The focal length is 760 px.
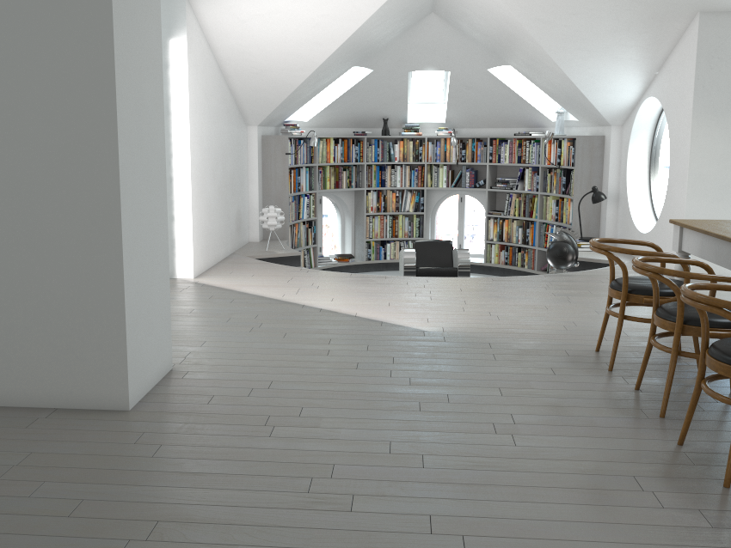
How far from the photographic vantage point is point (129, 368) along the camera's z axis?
3.71 meters

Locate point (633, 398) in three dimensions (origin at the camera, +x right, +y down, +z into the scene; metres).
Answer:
(1.38, 0.64, 3.99)

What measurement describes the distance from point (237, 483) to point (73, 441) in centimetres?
88

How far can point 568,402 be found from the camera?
393cm

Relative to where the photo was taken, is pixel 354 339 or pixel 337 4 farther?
pixel 337 4

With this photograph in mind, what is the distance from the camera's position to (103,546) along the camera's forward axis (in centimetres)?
249

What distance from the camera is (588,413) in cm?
377

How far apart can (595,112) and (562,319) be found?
422cm

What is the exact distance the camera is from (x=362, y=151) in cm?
1131

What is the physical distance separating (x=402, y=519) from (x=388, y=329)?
8.85 feet

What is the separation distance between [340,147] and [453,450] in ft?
26.9

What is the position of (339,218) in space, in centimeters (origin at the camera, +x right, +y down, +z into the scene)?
(-73, -155, 2116)

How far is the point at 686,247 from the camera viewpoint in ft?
16.1

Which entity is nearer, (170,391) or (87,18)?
(87,18)

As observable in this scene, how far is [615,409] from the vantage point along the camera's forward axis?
12.6 ft

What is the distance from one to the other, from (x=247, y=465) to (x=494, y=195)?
29.3ft

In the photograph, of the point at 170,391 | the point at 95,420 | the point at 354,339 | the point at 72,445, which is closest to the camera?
the point at 72,445

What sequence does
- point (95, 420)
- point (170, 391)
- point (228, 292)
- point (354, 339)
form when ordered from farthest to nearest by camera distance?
point (228, 292) > point (354, 339) > point (170, 391) > point (95, 420)

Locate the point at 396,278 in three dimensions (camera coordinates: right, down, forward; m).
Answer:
(0.29, 0.04, 7.29)

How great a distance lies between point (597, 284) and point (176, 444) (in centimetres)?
481

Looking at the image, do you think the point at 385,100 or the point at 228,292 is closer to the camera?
the point at 228,292

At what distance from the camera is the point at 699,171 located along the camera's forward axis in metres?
7.15

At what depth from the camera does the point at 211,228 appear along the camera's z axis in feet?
25.7
